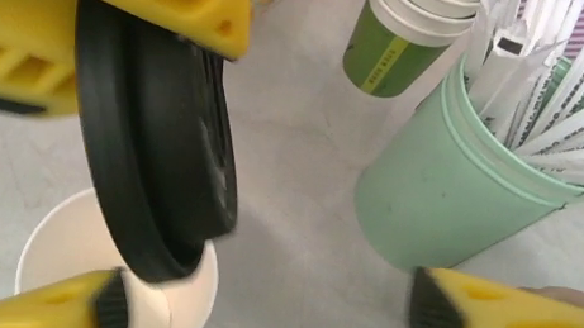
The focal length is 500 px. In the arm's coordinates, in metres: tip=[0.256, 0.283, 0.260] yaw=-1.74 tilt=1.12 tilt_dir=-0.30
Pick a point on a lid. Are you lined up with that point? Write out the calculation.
Lid: pixel (156, 132)
Spot straight below the gripper: below the image
Offset right in the image ≈ -0.024 m
Offset up in the image ≈ 0.029 m
Image right, in the arm's axes = (cos(yaw), sin(yaw)) = (cos(-1.74), sin(-1.74)) = (-0.168, -0.986)
Image up, in the arm's axes = (-sin(yaw), cos(yaw)) = (0.986, -0.168)
Move = offset right · image right + offset up · image up = -0.024 · (-0.168, -0.986) + 0.029 · (0.986, -0.168) = (0.033, 0.019) m
Target = tip + move = (0.256, 0.283) + (0.033, 0.019) = (0.289, 0.302) m
Distance to move = √(0.033² + 0.019²) = 0.038 m
Lined up (within 0.02 m)? 0.038 ≥ 0.02, so no
